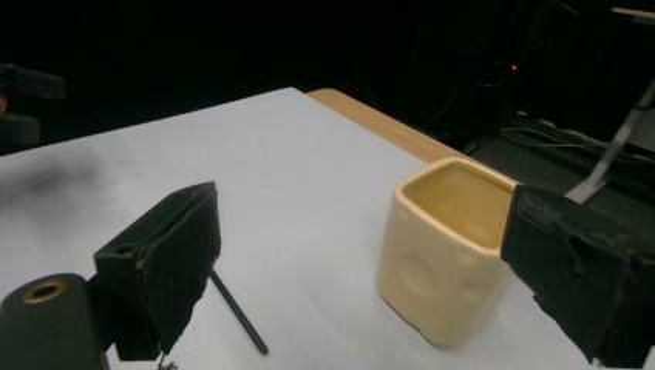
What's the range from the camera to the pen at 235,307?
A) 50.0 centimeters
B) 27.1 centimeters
B
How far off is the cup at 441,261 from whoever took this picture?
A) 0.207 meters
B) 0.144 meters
A
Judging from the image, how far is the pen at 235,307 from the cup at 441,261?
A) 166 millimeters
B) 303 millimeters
A
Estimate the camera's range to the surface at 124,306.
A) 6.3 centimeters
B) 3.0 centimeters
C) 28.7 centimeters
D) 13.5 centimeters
A
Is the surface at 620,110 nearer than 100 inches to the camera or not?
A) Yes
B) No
A
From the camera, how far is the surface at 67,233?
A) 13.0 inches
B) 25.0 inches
A
